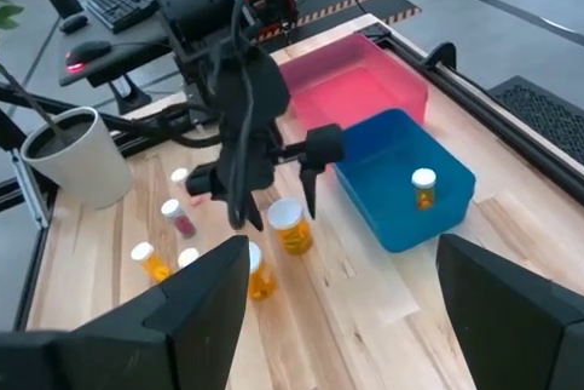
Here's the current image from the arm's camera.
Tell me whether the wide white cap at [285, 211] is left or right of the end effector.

Left

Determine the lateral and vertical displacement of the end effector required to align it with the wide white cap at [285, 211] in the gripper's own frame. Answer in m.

Left: 0.032 metres, then down: 0.153 metres

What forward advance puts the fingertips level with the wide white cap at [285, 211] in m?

Approx. 0.345 metres

